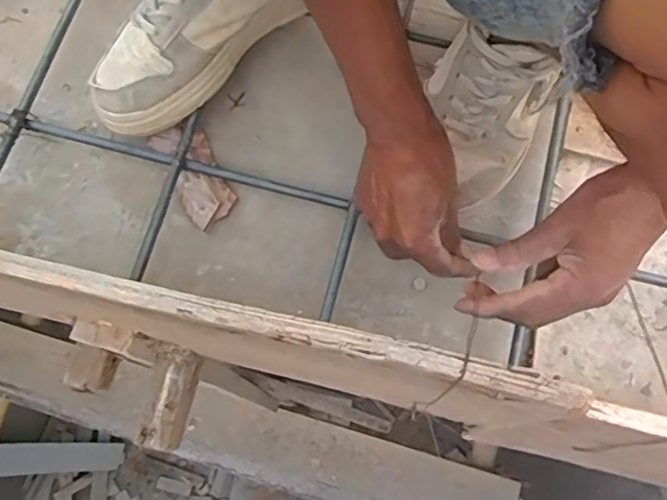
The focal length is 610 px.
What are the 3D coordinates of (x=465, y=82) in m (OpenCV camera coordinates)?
(0.108, -0.137, 0.502)

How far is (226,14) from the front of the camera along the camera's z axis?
1.696 feet

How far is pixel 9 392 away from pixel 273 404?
1.099 metres

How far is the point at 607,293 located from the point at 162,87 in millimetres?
385

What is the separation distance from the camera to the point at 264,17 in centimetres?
55.4

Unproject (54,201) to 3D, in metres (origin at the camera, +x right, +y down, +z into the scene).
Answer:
(-0.262, -0.046, 0.576)

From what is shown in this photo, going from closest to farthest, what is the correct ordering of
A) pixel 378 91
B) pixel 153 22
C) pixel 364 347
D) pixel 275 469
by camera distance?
1. pixel 364 347
2. pixel 378 91
3. pixel 153 22
4. pixel 275 469

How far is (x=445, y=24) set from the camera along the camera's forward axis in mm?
602

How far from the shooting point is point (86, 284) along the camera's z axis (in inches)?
14.64

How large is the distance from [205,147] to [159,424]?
0.287 metres

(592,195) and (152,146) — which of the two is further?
(152,146)

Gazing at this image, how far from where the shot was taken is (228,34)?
0.533 m

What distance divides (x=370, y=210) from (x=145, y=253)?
199 millimetres

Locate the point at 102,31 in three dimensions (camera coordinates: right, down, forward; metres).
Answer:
(-0.236, -0.224, 0.627)

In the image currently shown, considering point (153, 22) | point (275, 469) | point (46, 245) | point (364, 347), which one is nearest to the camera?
point (364, 347)

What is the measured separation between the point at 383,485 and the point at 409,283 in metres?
1.904

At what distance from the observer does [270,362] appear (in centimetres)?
59.1

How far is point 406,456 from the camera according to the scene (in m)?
2.260

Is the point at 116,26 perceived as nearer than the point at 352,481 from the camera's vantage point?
Yes

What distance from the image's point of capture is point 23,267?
0.375 metres

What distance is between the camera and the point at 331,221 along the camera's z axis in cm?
56.4

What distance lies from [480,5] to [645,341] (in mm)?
358

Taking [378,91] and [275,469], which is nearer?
[378,91]
